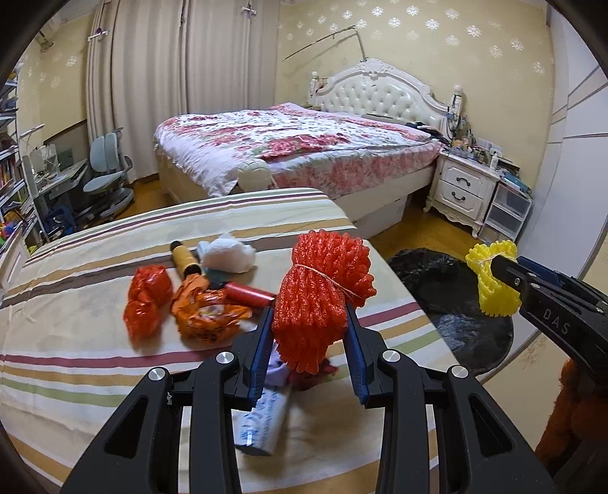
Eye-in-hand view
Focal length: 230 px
**How far does pixel (420, 215) lie from the point of view of this shot, in metres?**
1.730 m

**Tell me how far into the scene pixel (296, 382) sits, measured from the camera. In metres, please.**
0.141 m

**Which sits further from the lens, pixel (112, 276) or pixel (479, 212)?**
Pixel (479, 212)

**Give me the depth of pixel (469, 140). In metres, please.**
1.468 m

**What's the camera depth reading for pixel (288, 176), in metres?**
0.694 m

